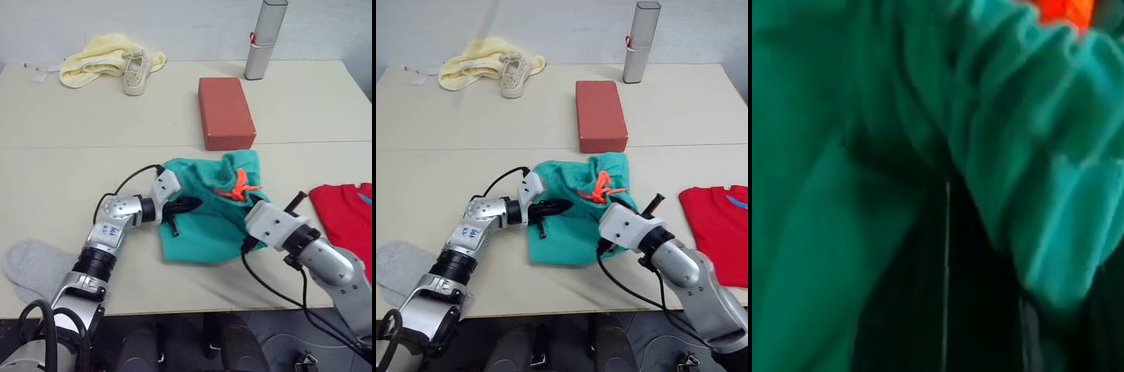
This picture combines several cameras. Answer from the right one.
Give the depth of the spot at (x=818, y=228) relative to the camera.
approx. 98 mm

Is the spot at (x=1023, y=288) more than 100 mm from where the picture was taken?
no

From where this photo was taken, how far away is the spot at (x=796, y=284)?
approx. 94 mm

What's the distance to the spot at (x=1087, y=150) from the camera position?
approx. 61 mm

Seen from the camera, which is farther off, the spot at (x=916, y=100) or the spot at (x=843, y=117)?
the spot at (x=843, y=117)

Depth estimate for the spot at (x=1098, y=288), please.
approx. 64 mm

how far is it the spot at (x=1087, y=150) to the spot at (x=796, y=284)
approx. 47 mm

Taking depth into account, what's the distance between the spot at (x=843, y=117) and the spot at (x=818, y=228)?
approx. 18 mm

